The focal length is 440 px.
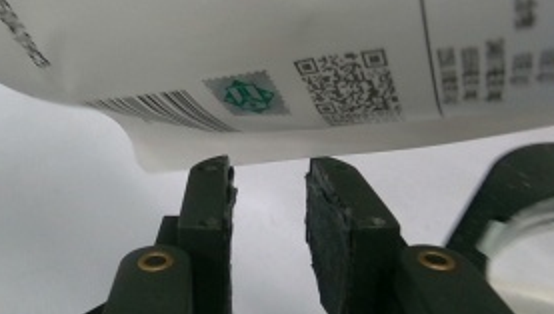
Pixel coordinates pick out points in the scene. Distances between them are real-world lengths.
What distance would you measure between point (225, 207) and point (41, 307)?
0.149 m

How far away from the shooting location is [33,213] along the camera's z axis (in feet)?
0.734

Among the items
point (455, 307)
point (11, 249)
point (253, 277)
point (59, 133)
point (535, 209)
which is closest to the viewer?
point (455, 307)

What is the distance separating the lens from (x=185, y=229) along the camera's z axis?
0.074 meters

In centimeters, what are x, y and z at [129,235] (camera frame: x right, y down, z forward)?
(-7.3, 3.8, 20.6)

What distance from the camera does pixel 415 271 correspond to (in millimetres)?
70

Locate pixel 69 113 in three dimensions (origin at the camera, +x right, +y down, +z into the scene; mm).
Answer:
(-144, -31, 288)

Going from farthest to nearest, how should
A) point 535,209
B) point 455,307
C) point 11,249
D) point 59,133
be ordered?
point 59,133 → point 11,249 → point 535,209 → point 455,307

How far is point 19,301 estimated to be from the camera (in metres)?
0.185

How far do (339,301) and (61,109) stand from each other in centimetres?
27.4

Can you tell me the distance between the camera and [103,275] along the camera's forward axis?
19.1cm

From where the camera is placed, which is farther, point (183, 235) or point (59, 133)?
point (59, 133)

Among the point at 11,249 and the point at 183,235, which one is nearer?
the point at 183,235

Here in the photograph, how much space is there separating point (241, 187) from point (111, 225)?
0.069 metres

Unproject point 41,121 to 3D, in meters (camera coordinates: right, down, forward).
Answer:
(-0.162, -0.025, 0.284)

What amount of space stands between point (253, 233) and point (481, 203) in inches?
4.63

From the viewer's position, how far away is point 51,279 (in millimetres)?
192

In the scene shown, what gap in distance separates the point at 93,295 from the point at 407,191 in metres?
0.151

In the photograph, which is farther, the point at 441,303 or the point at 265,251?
the point at 265,251

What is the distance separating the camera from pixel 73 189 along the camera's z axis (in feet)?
0.768

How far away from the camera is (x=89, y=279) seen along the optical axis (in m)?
0.190

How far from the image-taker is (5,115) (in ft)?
0.965

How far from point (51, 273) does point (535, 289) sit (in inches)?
8.03
